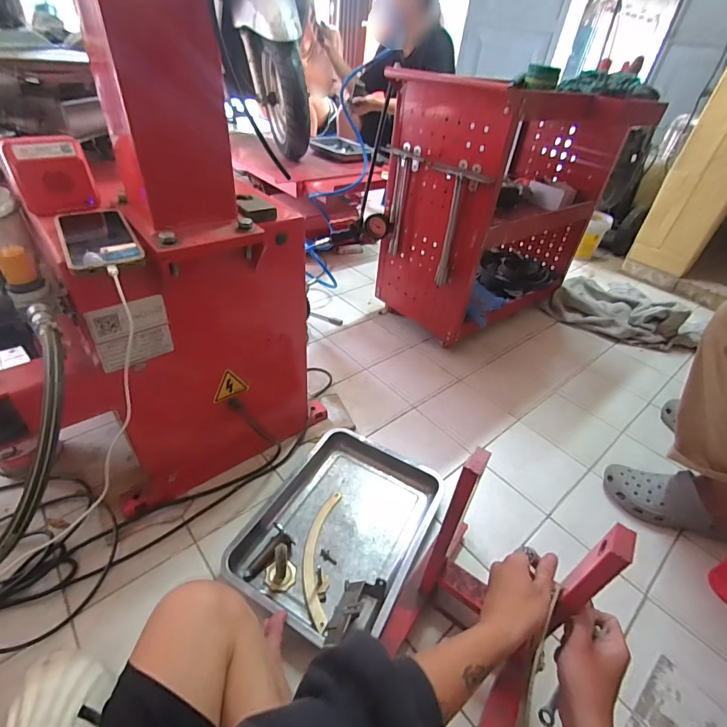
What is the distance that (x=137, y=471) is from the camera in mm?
805

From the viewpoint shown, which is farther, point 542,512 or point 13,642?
point 542,512

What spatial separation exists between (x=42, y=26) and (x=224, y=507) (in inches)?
41.69

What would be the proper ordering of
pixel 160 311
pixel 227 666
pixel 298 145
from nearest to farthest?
1. pixel 227 666
2. pixel 160 311
3. pixel 298 145

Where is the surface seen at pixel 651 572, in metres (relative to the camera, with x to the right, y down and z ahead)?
(0.556, 0.404, 0.768)

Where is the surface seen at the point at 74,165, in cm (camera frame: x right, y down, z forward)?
(-40.9, -28.0, 56.2)

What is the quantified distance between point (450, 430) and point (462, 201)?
1.854 ft

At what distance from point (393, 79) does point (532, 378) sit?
901 mm

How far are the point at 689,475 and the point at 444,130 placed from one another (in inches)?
36.43

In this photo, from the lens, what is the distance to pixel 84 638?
0.606m

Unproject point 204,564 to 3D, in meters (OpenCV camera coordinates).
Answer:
(-0.283, 0.357, 0.706)

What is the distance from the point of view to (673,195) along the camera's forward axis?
59.20 inches

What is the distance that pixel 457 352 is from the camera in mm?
1270

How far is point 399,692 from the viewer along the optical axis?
32.3cm

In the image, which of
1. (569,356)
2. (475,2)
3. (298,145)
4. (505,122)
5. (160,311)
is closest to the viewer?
(160,311)

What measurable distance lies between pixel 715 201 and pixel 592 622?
1616mm

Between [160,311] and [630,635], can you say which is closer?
[160,311]

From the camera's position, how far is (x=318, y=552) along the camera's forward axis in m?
0.741

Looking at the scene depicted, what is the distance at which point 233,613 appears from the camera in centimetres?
48.6

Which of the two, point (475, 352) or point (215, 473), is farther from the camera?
point (475, 352)

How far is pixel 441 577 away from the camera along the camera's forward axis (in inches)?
24.35

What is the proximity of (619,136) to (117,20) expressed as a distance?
1.266 meters

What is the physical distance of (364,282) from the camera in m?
1.516
